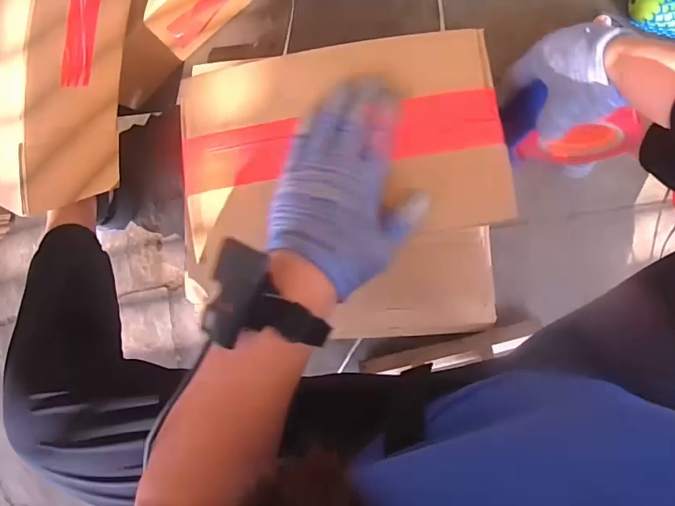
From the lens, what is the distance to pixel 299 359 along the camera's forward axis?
362 mm

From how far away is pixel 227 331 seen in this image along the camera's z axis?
32.6cm

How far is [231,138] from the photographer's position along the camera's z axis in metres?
0.42

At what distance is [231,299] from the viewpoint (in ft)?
1.08

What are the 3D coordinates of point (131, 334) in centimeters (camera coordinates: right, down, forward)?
(-37.3, 13.6, 80.2)

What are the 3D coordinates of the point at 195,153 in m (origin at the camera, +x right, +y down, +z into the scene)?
(-0.134, -0.084, 0.430)

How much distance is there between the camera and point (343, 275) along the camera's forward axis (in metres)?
0.37

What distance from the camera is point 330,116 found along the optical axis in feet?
1.29

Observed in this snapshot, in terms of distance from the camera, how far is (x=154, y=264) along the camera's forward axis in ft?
2.58

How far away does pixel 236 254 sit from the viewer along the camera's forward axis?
0.33m

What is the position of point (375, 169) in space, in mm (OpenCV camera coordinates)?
(29, -64, 384)

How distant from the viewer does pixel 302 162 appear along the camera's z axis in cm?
38.9
